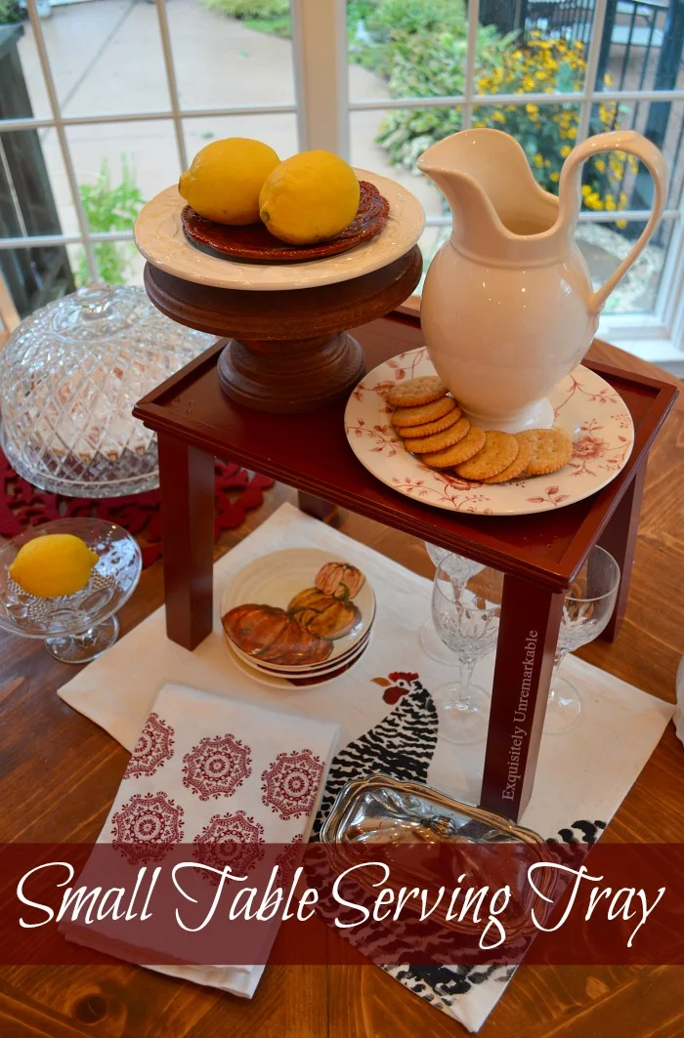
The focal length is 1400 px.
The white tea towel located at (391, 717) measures 1.7 feet across.
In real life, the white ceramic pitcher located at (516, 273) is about 0.8 feet long.
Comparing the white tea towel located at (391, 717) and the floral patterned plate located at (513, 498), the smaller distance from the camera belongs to the floral patterned plate.
